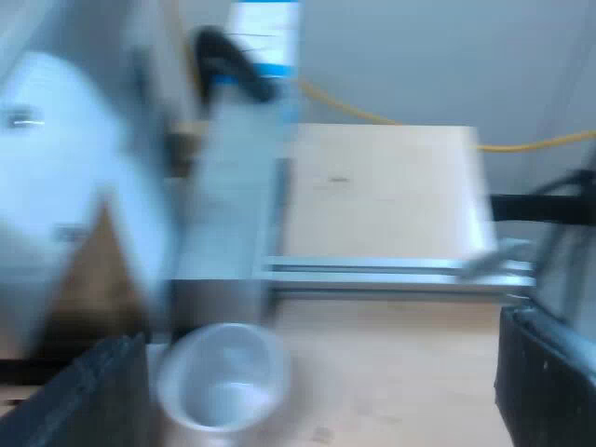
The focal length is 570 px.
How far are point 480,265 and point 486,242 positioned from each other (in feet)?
0.24

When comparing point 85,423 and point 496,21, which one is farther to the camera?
point 496,21

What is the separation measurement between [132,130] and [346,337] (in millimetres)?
261

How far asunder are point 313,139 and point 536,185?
994 mm

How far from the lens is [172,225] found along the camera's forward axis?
46.9cm

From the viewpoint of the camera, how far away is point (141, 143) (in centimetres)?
39.0

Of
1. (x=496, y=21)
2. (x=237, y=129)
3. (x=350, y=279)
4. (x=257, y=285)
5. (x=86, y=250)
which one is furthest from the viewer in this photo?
(x=496, y=21)

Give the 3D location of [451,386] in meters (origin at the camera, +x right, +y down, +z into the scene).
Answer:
(0.122, 0.129, 0.484)

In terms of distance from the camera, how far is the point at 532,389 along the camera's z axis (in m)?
0.09

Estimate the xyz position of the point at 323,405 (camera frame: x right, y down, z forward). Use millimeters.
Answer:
(14, 142, 472)

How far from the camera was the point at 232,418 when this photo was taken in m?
0.43

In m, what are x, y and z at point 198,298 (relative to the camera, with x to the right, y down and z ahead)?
(-0.089, 0.053, 0.471)

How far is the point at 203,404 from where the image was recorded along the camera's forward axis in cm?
43.1

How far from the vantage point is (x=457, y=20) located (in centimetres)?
116.5

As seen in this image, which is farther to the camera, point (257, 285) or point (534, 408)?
point (257, 285)

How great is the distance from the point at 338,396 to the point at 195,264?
6.38 inches

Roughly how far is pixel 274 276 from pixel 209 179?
110 mm

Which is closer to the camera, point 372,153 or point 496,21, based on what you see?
point 372,153

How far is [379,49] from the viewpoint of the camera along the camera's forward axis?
4.005 feet

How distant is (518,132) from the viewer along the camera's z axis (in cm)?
137.4

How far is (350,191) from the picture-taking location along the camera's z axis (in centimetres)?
63.3

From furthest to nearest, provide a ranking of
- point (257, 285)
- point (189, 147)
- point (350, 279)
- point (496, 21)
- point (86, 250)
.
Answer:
point (496, 21), point (189, 147), point (350, 279), point (257, 285), point (86, 250)

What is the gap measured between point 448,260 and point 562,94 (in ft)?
3.07
